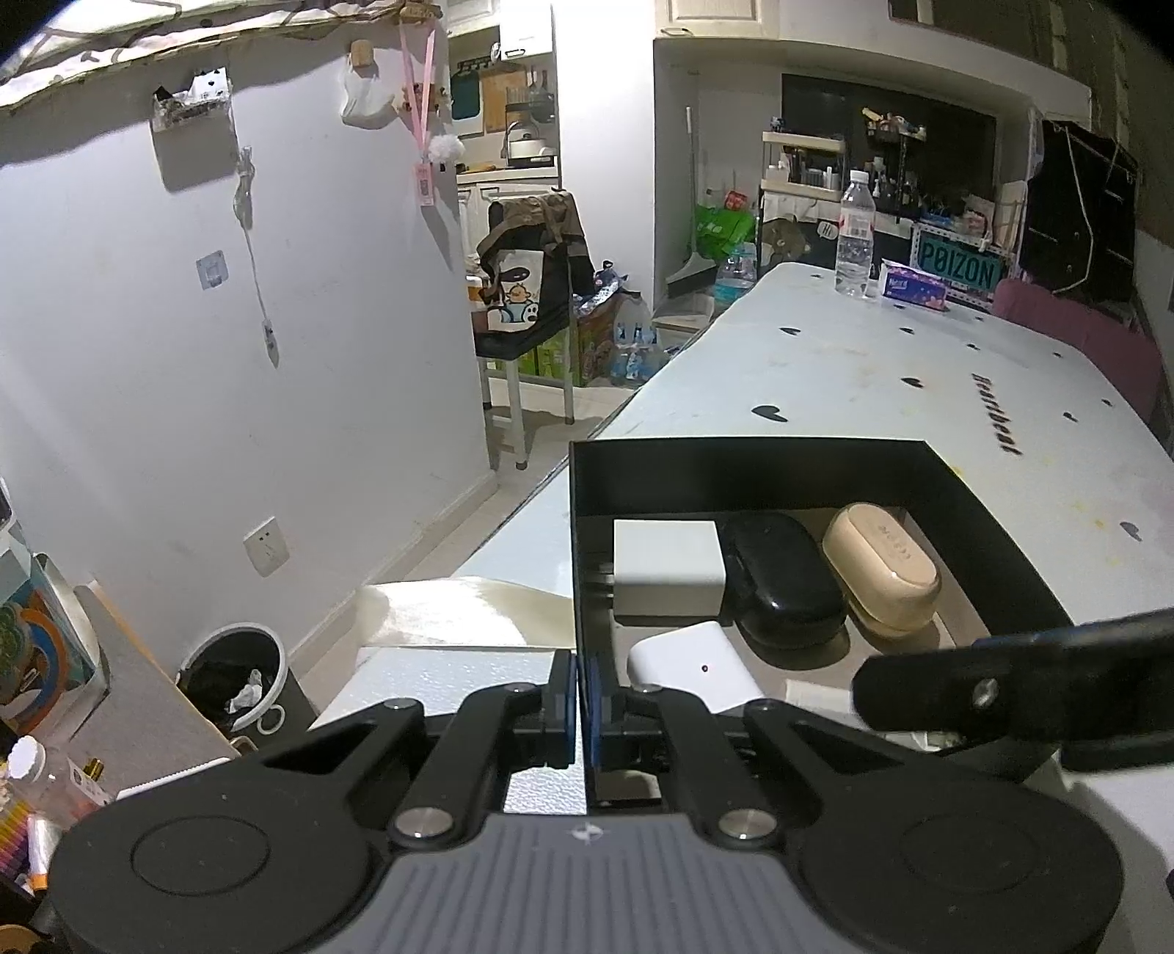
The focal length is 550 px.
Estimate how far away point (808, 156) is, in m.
1.608
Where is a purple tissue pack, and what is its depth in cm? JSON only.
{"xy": [902, 282], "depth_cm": 77.1}
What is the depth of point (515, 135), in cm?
206.7
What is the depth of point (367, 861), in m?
0.050
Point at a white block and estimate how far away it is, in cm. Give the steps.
Pixel: (670, 568)
Edge pixels: (613, 568), (724, 570)
Span in the image = sqrt((724 - 613)^2 + (570 - 568)^2) = 111 px
Actual span: about 4.9 cm
Distance from the camera = focal length * actual span / span in the image = 550 * 4.9 / 111 = 24.3 cm
